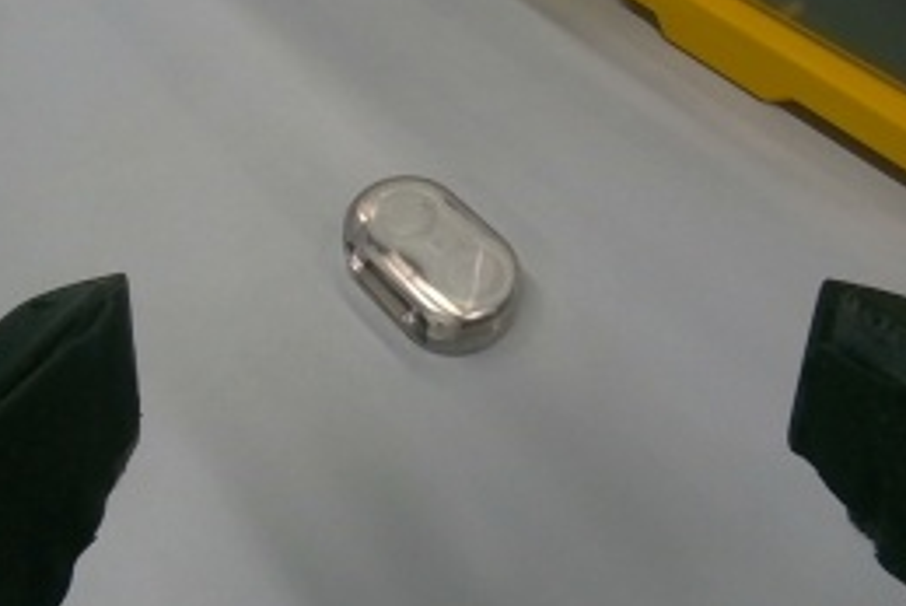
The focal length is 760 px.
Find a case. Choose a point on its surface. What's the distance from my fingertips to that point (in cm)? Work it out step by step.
Where the fingertips would meet: at (447, 317), depth ~ 11.2 cm
Case: at (435, 260), depth ~ 23.7 cm
Ahead = object depth - fingertip depth = 23.7 - 11.2 = 12.5 cm
Right of the fingertips ~ 0.6 cm
Down from the fingertips ~ -1.0 cm
Total distance = sqrt(ahead**2 + right**2 + down**2) = sqrt(12.5**2 + 0.6**2 + (-1.0)**2) = 12.6 cm
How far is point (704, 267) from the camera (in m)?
0.255
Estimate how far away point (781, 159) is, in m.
0.279
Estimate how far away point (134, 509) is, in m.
0.215
